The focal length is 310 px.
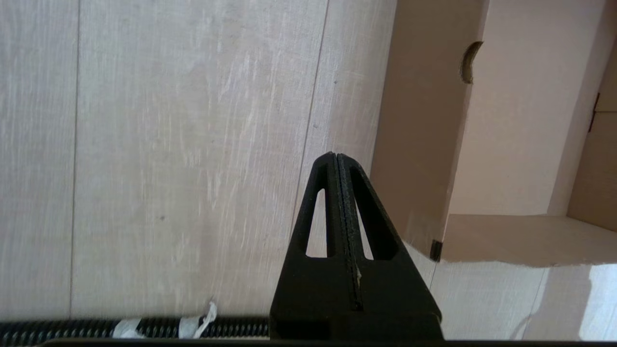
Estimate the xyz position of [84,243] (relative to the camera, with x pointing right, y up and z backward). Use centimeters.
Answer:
(-20.6, -6.0, -28.3)

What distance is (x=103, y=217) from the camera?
28.3cm

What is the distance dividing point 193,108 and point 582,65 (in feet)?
1.524

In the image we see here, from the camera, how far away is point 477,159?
37.3 cm

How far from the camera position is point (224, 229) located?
0.316m

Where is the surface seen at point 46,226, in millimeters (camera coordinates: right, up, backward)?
(-231, -43, -272)

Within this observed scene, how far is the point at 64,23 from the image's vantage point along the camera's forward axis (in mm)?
244

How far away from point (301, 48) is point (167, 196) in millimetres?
189

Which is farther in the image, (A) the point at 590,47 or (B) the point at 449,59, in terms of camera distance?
(A) the point at 590,47

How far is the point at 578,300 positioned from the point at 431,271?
304 millimetres

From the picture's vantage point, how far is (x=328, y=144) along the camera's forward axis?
12.81 inches

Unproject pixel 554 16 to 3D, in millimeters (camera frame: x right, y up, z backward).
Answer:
(286, 188, -357)

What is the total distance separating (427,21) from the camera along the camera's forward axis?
0.865ft

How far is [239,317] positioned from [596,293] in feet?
1.888

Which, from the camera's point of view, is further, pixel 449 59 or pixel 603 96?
pixel 603 96

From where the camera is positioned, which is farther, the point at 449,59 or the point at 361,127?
the point at 361,127

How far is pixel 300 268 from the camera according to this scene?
0.253ft

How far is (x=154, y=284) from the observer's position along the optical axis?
0.309m

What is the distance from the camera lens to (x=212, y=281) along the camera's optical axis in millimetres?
325

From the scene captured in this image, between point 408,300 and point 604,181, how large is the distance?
49.9 cm

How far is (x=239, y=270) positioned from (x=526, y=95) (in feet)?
1.287
